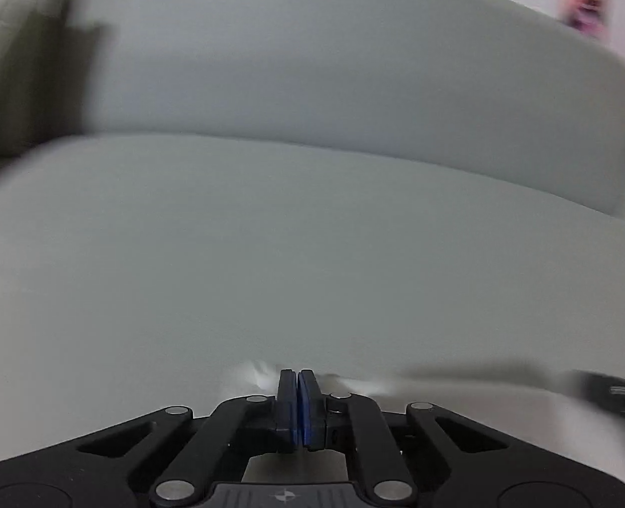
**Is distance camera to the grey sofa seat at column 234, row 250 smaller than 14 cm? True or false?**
false

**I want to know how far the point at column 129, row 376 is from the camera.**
14.9 cm

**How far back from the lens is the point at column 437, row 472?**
6.6 cm

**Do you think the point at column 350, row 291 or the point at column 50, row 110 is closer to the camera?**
the point at column 350, row 291

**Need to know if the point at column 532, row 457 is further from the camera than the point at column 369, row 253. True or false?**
false

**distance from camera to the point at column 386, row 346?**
17.9 cm

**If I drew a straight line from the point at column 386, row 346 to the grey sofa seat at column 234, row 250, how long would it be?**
11.0 cm

